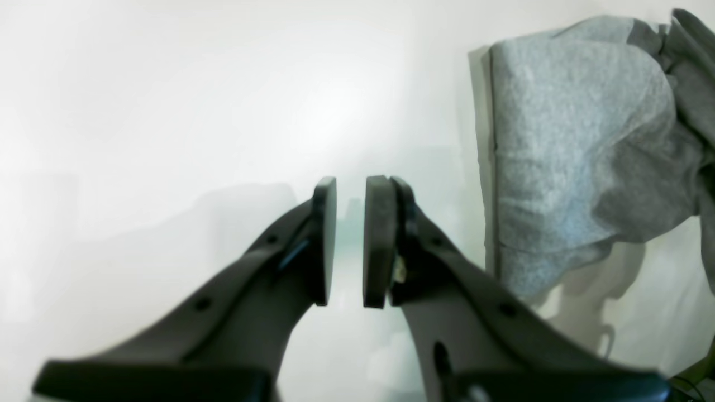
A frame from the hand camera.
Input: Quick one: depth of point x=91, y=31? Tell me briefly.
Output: Along the camera's viewing axis, point x=91, y=31 is 118 mm out.
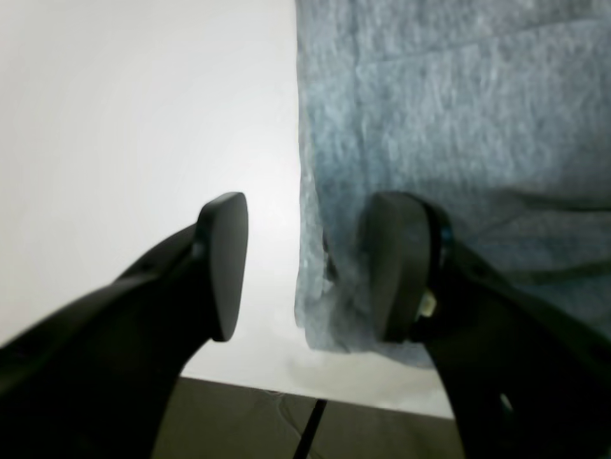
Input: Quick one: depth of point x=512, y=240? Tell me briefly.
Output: Along the camera's viewing axis, point x=512, y=240 is 126 mm out.
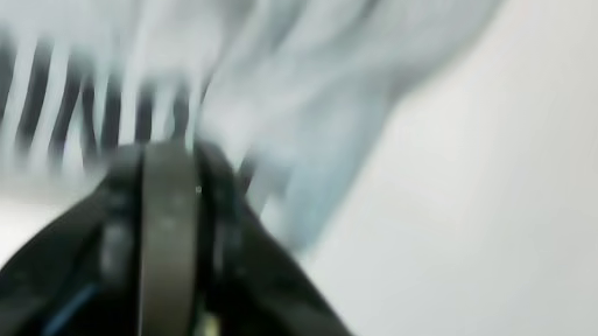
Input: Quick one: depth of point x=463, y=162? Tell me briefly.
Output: Along the camera's viewing axis, point x=463, y=162 is 278 mm out.
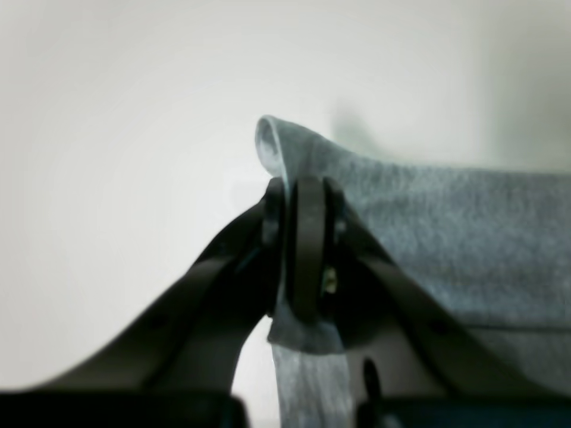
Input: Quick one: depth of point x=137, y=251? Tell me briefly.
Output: Along the camera's viewing axis, point x=137, y=251 is 185 mm out.
